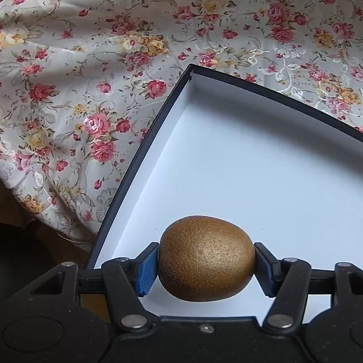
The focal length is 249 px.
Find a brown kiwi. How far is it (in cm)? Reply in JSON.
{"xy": [207, 259], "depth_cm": 11.8}
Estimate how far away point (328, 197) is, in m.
0.214
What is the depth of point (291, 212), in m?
0.213
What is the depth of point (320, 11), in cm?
23.0
